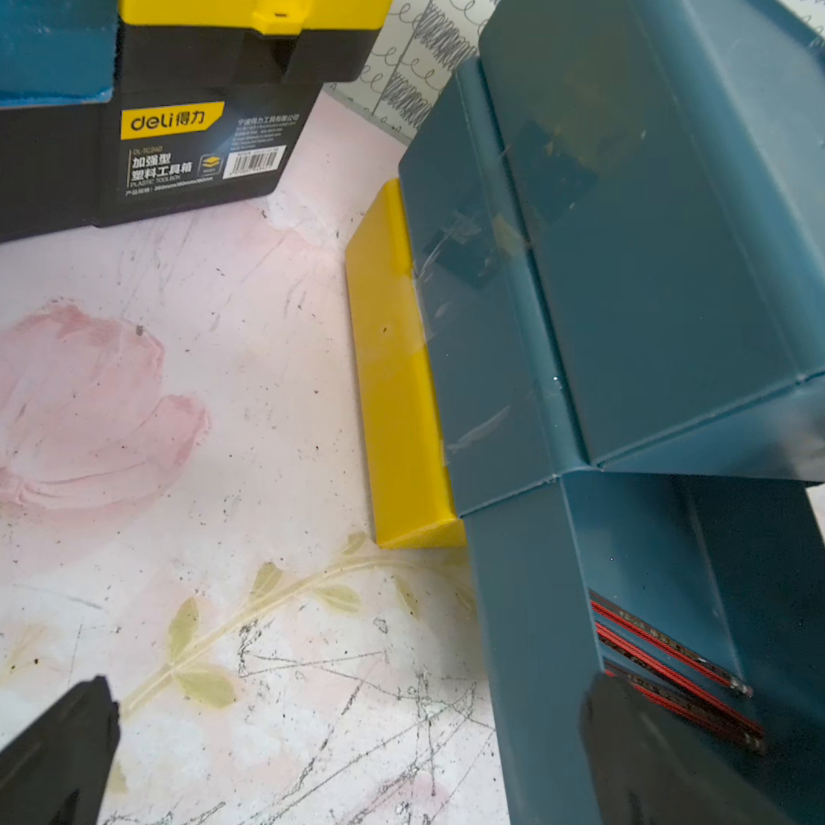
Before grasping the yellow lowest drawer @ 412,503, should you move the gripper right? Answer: yes
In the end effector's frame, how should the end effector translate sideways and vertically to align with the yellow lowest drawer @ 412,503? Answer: right: 3.2 cm and down: 6.1 cm
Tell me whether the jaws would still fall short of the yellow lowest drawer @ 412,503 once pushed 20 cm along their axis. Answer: no
